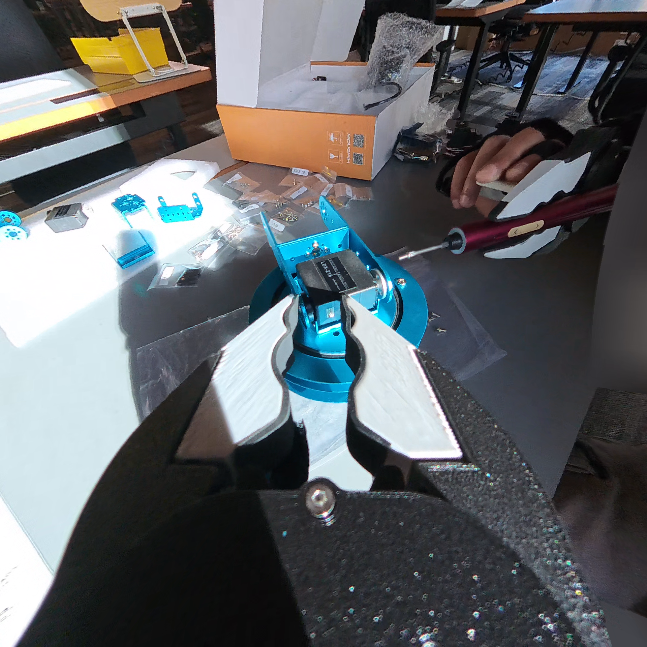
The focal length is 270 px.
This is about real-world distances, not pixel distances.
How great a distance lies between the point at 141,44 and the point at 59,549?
1.528m

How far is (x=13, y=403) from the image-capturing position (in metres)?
0.240

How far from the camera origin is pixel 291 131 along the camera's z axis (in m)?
0.433

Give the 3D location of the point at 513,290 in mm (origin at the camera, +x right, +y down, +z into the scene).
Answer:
(196, -34, 280)

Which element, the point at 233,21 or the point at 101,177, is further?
the point at 101,177

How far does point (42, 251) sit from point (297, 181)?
0.374 meters

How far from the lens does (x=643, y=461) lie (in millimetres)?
292

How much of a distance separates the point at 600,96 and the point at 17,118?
2.585 meters

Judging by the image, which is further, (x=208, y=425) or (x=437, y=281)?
(x=437, y=281)

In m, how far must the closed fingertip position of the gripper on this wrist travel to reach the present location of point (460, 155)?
0.269

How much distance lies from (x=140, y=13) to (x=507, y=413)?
1480 mm

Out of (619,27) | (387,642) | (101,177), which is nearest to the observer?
(387,642)

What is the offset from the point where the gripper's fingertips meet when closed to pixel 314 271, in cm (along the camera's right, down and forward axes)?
(-0.5, -1.8, 1.5)

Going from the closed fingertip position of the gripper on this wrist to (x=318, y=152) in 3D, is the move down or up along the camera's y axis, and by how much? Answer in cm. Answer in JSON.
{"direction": "up", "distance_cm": 26.2}

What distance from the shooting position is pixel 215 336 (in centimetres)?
27.1

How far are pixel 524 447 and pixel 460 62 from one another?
227.59 inches

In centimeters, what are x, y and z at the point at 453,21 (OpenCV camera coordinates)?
(85.9, -199.1, 179.1)

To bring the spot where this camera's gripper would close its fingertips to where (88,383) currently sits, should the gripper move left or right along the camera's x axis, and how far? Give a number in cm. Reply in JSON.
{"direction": "left", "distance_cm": 21.4}

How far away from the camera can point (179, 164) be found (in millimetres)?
491

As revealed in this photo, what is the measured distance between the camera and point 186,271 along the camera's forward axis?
0.330m

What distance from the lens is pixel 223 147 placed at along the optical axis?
568mm

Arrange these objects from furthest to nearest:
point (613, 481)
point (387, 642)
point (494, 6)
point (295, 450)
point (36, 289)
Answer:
point (494, 6) → point (36, 289) → point (613, 481) → point (295, 450) → point (387, 642)

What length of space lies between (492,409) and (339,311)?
0.491ft

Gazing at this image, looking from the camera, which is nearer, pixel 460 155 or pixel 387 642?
pixel 387 642

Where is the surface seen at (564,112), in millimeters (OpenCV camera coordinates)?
(2261, -1980, 2545)

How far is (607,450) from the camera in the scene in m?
0.313

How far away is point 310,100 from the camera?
1.639 feet
